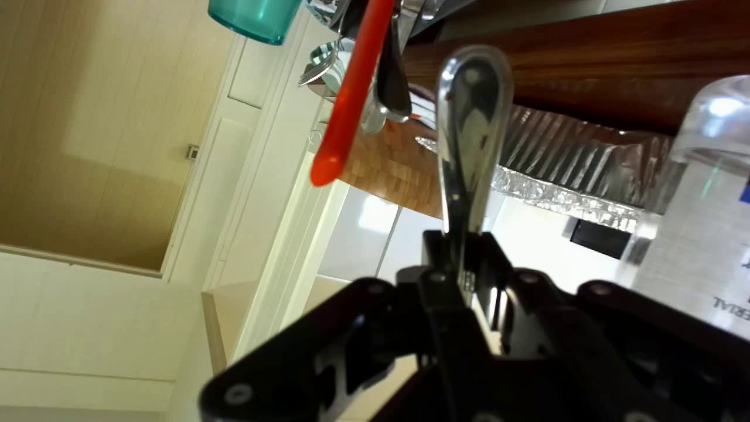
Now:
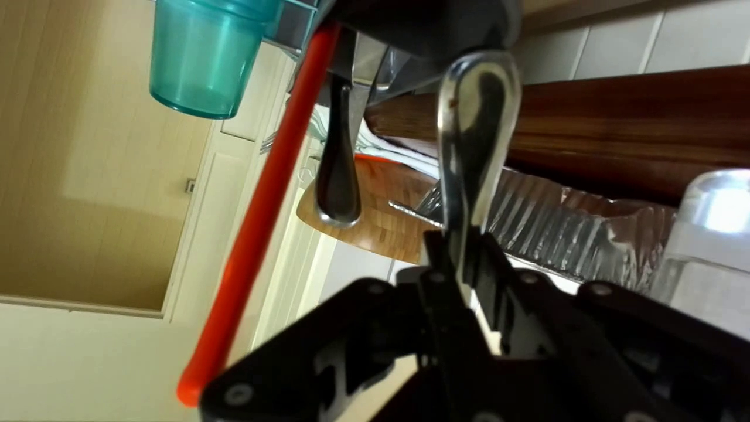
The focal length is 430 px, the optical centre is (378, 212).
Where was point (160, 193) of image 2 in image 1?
[161, 157]
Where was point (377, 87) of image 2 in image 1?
[423, 15]
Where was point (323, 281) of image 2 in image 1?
[327, 241]
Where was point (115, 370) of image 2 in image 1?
[112, 325]
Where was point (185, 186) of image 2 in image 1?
[186, 152]
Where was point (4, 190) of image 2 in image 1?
[5, 143]
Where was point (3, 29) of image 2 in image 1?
out of view
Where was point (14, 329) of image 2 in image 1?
[15, 279]
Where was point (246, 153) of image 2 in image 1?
[252, 120]
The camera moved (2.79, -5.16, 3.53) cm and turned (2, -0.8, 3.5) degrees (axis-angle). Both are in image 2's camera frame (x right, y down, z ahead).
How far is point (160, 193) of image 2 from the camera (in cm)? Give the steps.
Match in image 1: (161, 157)
Lens distortion: small
Without the rotation = (161, 157) rotated by (-2, 0.8, -3.5) degrees = (167, 186)
Disparity in x = 167 − 160 = 7 px, too small to triangulate
Depth ≈ 286.1 cm
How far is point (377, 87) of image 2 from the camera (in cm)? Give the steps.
Match in image 1: (423, 15)
Lens distortion: small
Without the rotation = (423, 15) rotated by (-2, 0.8, -3.5) degrees = (417, 30)
Disparity in y = 30 − 87 = -57 px
Pixels from centre = 30 − 212 = -182 px
Depth = (focal length × move down − pixels from centre × move ahead) ÷ disparity = (430 × (-5.16) − (-182) × 3.53) ÷ (-57) = (-2218.8 − (-642.46)) ÷ (-57) = -1576.34 ÷ (-57) = 27.7 cm
